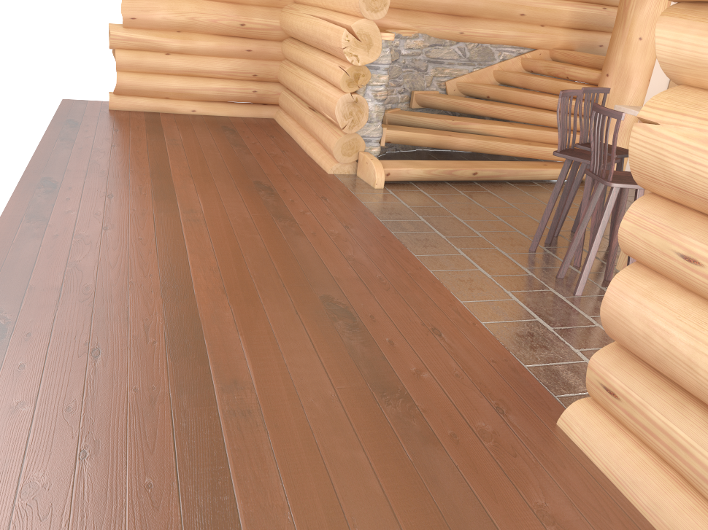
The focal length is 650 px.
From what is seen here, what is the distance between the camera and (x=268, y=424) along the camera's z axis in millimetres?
2938

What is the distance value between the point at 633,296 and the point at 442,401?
41.2 inches

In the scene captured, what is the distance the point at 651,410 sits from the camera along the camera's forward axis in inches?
107

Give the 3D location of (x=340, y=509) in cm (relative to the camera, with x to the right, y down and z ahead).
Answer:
(-5, 95, 250)

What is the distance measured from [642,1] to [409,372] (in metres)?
5.92

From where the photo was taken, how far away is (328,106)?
23.0 feet

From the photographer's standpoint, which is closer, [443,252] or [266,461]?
[266,461]

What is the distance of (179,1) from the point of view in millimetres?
8734

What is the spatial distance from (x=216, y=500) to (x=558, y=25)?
7989 mm

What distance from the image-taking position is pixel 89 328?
3551mm

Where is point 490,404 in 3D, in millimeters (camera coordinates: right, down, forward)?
(690, 707, 3279)

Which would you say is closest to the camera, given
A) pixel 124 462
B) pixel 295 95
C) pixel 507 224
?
pixel 124 462

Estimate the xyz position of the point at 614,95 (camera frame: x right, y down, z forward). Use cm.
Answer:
(308, -200, 766)

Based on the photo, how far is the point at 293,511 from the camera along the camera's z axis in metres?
2.46

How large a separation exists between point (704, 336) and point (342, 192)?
4.42 meters

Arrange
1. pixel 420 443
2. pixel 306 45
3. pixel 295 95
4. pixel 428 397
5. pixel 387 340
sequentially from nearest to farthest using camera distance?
1. pixel 420 443
2. pixel 428 397
3. pixel 387 340
4. pixel 306 45
5. pixel 295 95

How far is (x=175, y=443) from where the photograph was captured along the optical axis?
108 inches

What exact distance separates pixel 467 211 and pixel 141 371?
396 centimetres

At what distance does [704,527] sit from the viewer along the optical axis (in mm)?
2438

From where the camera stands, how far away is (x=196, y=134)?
820 centimetres

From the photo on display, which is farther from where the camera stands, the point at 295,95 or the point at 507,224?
the point at 295,95

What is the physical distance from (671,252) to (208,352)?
228cm
